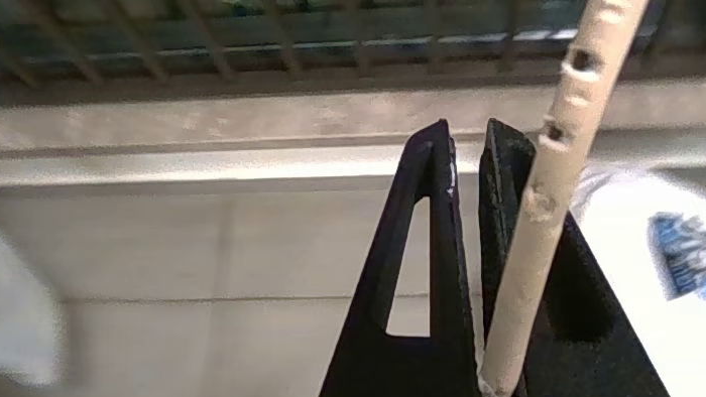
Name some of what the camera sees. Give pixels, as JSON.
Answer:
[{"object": "thin white wire hanger", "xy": [599, 51]}]

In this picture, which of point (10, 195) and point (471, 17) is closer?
point (471, 17)

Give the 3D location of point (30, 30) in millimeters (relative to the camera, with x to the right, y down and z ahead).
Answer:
(-578, -305, 1213)

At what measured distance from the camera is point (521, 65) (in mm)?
1173

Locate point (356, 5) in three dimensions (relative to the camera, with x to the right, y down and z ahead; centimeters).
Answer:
(0.7, -31.5, 105.1)

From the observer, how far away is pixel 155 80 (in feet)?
4.22

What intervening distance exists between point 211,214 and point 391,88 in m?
0.54

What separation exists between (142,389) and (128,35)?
73.2cm

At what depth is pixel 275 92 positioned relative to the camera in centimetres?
125.7

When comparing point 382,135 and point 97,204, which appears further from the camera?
point 97,204

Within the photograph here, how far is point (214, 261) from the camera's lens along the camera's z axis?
1.48 metres

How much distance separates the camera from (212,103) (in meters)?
1.31

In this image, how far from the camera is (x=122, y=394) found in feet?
4.67

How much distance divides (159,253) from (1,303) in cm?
64.1

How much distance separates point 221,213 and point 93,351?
39.6 centimetres

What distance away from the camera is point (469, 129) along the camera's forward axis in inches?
46.83

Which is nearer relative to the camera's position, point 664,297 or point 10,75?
point 664,297

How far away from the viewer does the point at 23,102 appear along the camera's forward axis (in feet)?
4.43
